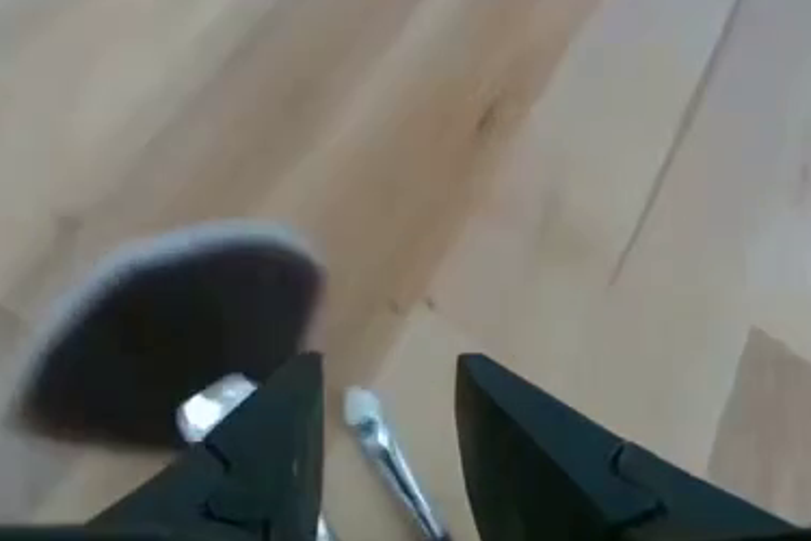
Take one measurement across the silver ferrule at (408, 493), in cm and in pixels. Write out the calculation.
Physical size ~ 3.1 cm
Opposite edges: (365, 421), (437, 540)
Size in the image = sqrt((437 - 365)**2 + (540 - 421)**2) = 139 px
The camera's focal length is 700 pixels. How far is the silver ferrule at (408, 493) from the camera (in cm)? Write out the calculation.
Depth = focal length * physical size / size in the image = 700 * 3.1 / 139 = 15.6 cm
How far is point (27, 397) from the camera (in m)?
0.149
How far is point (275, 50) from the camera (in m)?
0.196
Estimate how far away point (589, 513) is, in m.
0.064
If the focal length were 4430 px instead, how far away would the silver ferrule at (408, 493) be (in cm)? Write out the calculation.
Depth = focal length * physical size / size in the image = 4430 * 3.1 / 139 = 98.8 cm
